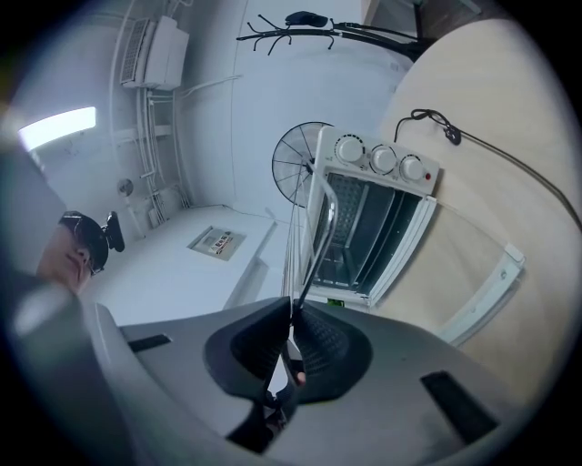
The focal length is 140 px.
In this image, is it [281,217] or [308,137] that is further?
[281,217]

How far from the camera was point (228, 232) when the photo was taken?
164.9 centimetres

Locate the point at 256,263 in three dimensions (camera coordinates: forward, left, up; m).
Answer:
(1.418, 0.369, -0.380)

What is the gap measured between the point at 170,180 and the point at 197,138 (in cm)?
81.8

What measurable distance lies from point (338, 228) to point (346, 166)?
0.357 m

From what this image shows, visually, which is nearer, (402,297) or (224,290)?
(402,297)

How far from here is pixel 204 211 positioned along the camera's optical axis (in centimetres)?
194.7

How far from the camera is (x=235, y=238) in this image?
1.570m

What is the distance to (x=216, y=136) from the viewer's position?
1.470m

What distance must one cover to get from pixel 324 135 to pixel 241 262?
1257 mm

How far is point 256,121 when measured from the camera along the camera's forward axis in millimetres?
1315

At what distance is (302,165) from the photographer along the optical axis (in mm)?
1150

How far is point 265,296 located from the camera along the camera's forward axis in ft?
3.776

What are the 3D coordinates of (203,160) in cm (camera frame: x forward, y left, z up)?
(167.1, 128.1, 98.2)

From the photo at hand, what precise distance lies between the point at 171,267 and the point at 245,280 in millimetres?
758

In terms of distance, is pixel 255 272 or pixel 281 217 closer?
pixel 255 272

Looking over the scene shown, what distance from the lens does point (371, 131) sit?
3.777ft
